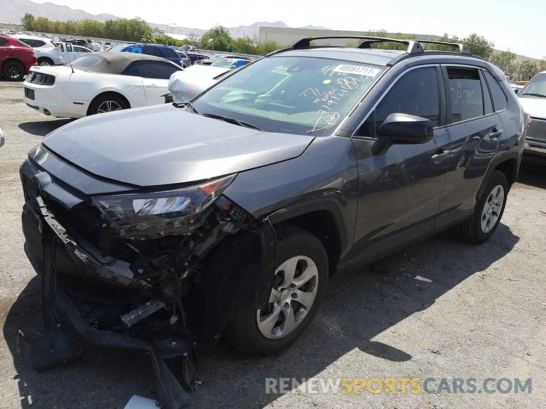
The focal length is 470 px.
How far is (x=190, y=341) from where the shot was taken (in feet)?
8.45

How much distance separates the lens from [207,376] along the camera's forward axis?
277 centimetres

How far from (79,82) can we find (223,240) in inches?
282

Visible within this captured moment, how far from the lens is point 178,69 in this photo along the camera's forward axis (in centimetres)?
986

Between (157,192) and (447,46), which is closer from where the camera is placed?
(157,192)

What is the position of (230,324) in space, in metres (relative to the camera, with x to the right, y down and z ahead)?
(-0.24, 0.68, 2.70)

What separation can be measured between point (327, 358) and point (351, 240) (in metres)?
0.79

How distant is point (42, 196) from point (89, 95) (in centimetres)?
651

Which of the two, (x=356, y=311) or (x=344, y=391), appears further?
(x=356, y=311)

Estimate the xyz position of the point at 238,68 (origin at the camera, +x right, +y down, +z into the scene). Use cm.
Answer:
(-33, -131, 457)

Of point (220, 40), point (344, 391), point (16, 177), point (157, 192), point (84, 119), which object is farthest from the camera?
point (220, 40)

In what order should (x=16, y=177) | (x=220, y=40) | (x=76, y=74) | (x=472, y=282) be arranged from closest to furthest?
(x=472, y=282)
(x=16, y=177)
(x=76, y=74)
(x=220, y=40)

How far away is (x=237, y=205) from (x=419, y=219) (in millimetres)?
2006

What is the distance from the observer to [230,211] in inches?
96.0

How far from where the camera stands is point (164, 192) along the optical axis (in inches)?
93.4

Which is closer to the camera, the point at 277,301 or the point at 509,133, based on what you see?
the point at 277,301

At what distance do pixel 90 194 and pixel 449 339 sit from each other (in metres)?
2.66

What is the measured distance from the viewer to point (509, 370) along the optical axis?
3.18 meters

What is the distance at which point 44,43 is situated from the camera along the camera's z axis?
2020cm

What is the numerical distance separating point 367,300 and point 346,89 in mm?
1690

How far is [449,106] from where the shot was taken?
13.4 feet

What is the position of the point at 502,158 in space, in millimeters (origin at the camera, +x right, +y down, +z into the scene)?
(2335, -464, 4824)

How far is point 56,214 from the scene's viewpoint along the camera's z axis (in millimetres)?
2582
